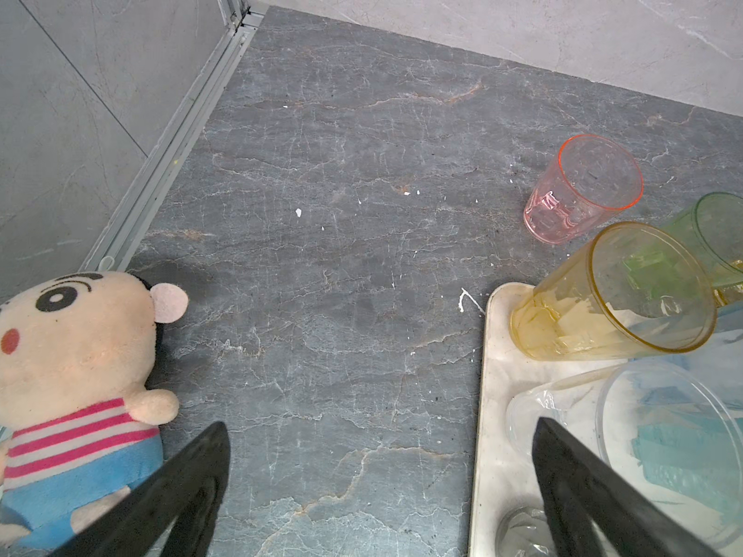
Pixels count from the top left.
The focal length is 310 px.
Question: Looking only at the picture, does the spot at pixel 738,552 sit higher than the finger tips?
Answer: no

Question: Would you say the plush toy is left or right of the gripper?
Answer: left

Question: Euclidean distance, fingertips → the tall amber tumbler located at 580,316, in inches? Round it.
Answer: 7 inches

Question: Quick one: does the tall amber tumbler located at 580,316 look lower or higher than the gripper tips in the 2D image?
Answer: higher

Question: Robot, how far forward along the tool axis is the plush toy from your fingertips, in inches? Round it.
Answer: 4 inches

